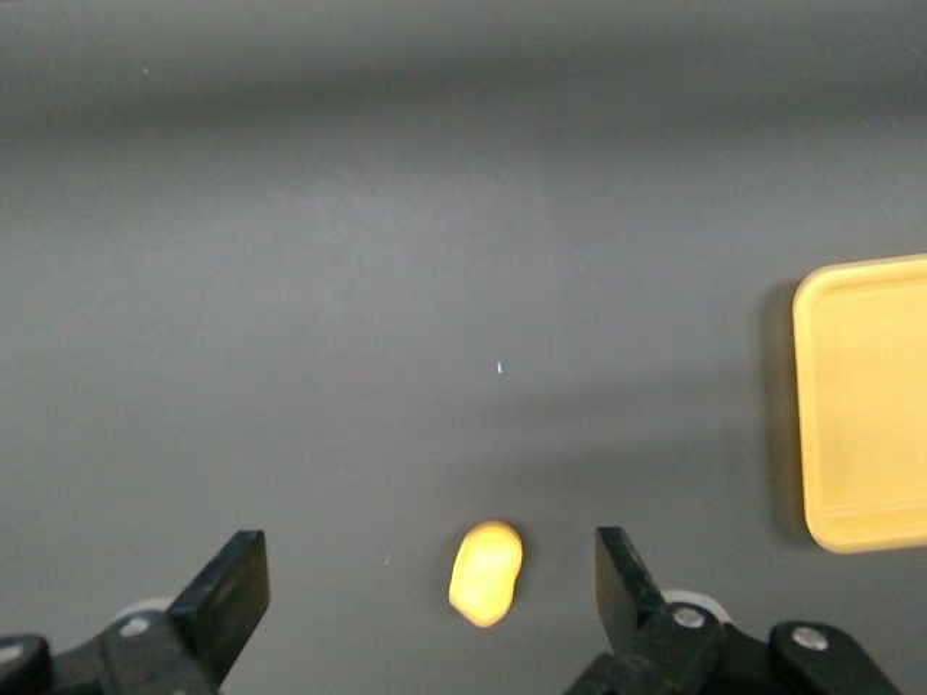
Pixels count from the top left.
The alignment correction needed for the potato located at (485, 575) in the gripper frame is 2.6 centimeters to the right and 16.8 centimeters down.
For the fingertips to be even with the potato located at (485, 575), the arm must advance 32.9 centimeters.
